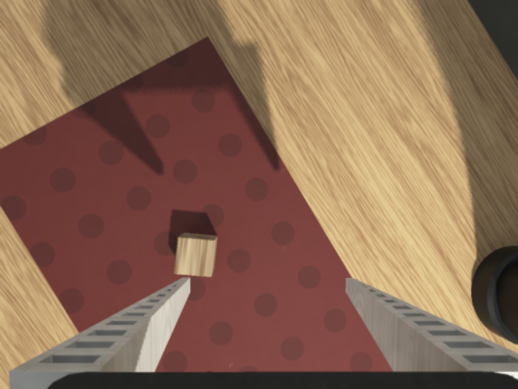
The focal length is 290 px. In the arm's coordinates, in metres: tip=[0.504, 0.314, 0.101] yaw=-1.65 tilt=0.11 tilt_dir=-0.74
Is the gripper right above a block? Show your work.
Block: pixel (195, 254)
Going straight down, the gripper lands at: (256, 252)
Gap right in the image ≈ -0.050 m
Gap up in the image ≈ 0.003 m
Image right, in the arm's axes = (cos(yaw), sin(yaw)) = (cos(-1.65), sin(-1.65)) = (-0.079, -0.997)
Image up, in the arm's axes = (-sin(yaw), cos(yaw)) = (0.997, -0.079)
Move = gap right · image right + gap up · image up = -0.050 · (-0.079, -0.997) + 0.003 · (0.997, -0.079) = (0.007, 0.050) m
Target = tip + move = (0.504, 0.314) + (0.007, 0.050) = (0.511, 0.364) m
Length of the move = √(0.007² + 0.050²) = 0.050 m
Lined up (within 0.02 m)? 0.050 ≥ 0.02, so no
